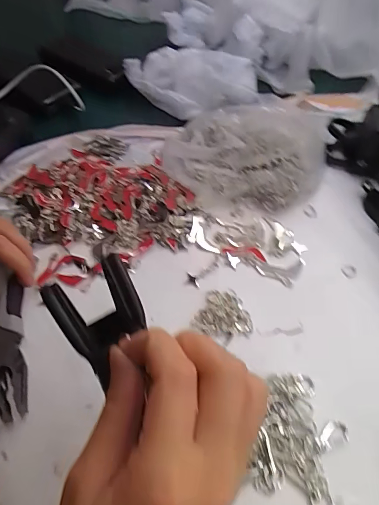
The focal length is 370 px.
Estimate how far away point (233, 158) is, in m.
0.399
